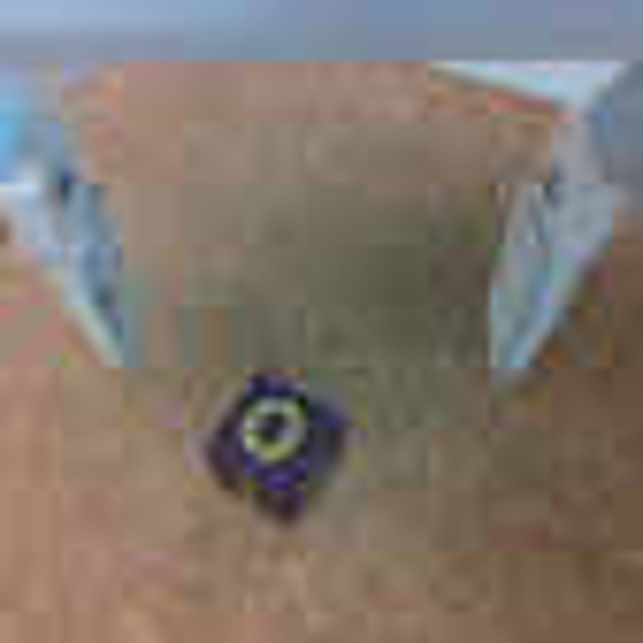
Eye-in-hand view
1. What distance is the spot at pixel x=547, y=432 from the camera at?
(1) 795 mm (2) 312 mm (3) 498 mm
2
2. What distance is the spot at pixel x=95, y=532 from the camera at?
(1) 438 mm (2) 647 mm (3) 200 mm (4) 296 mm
4
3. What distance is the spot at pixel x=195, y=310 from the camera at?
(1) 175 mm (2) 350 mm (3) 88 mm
2
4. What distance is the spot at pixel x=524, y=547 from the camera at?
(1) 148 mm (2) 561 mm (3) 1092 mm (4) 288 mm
4
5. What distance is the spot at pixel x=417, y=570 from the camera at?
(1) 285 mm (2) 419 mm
1
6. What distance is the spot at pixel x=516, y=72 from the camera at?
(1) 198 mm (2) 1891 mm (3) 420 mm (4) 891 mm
3
